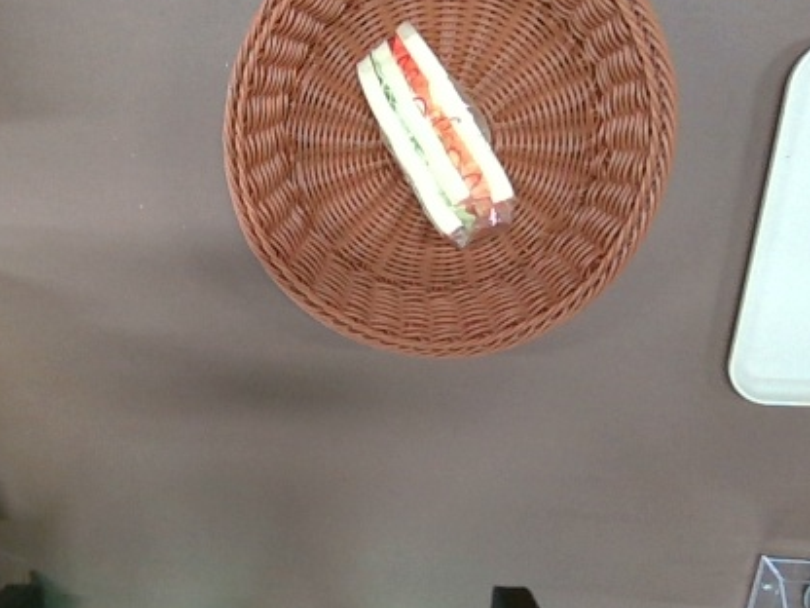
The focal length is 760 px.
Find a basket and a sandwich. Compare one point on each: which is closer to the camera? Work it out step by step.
Basket: at (308, 209), depth ≈ 56.2 cm
Sandwich: at (433, 137), depth ≈ 45.4 cm
Comparison: 45.4 < 56.2
Closer: sandwich
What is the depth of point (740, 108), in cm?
51.9
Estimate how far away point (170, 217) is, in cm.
58.7
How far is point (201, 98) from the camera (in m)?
0.55
